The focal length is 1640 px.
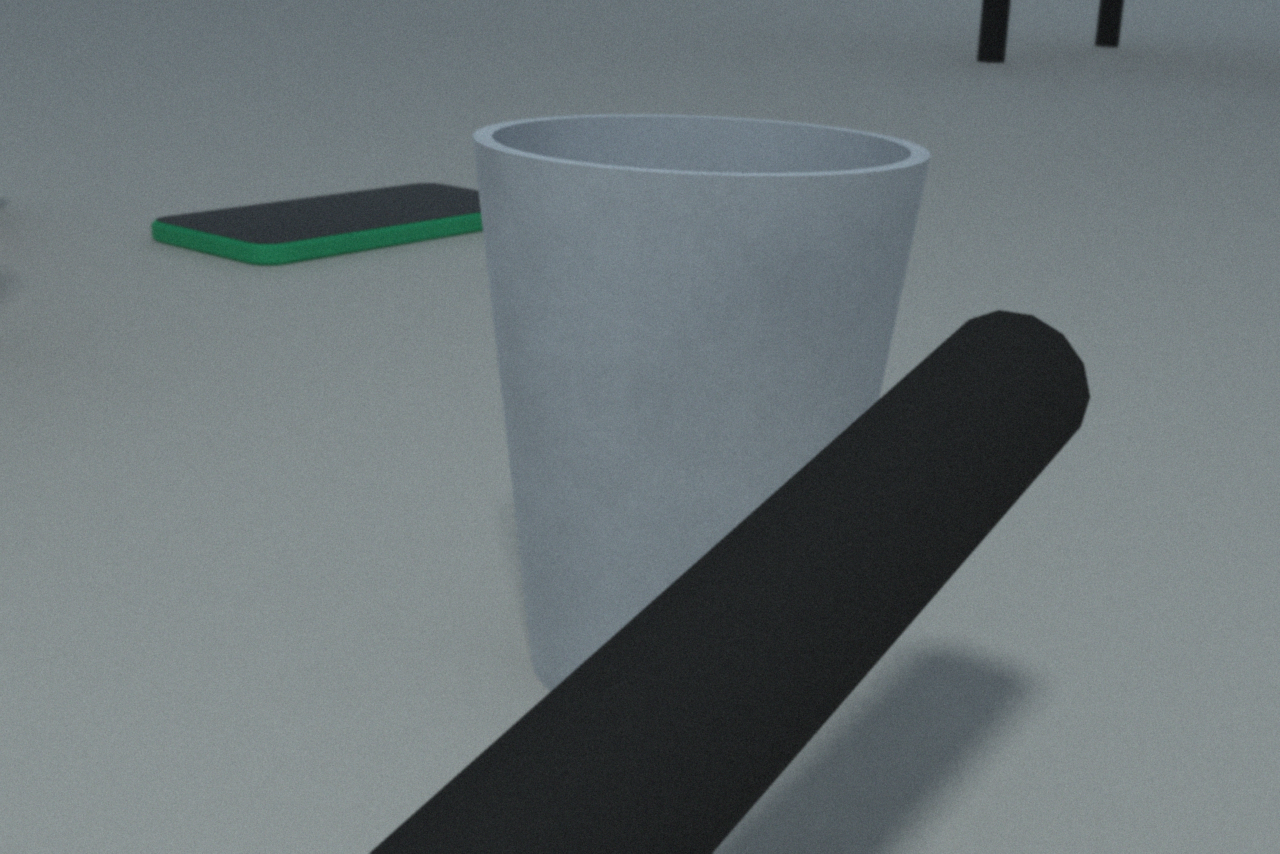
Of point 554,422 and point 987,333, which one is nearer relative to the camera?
point 987,333

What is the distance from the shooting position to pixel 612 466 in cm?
25.1

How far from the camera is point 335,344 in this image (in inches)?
19.47

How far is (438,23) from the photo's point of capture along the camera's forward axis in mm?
1935

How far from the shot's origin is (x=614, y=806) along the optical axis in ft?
0.466

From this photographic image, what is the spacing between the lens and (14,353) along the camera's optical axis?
472 millimetres

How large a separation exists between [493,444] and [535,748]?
0.866 feet

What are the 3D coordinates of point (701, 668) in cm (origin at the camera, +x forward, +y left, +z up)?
(15.7, -0.6, -2.3)

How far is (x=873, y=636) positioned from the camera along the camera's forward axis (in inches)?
6.91

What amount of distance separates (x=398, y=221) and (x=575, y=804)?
528 millimetres

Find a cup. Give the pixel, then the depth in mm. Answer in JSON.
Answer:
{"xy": [676, 336], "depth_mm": 240}

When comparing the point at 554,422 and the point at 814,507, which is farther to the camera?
the point at 554,422

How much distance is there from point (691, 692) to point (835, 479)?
0.136ft

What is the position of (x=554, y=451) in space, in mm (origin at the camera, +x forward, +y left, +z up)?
(257, 13, -4)

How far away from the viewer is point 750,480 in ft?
0.821

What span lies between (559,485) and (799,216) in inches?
2.28

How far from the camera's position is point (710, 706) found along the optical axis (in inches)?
6.06

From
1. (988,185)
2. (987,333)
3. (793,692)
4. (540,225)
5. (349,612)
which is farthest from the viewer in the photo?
(988,185)
